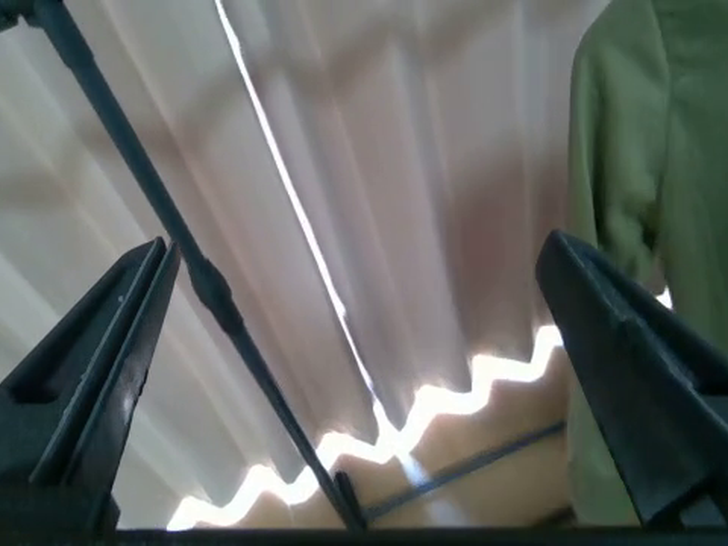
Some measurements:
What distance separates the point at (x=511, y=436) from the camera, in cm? The camera is 115.9 centimeters from the point at (x=511, y=436).
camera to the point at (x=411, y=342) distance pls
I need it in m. The depth is 1.084 meters.
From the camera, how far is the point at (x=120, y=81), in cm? Looks like 58.9 centimeters.
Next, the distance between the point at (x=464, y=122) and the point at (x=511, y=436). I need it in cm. About 72.5 centimeters apart.
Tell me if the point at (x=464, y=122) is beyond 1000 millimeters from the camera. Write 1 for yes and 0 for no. 0
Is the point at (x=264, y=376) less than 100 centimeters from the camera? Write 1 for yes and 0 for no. 1
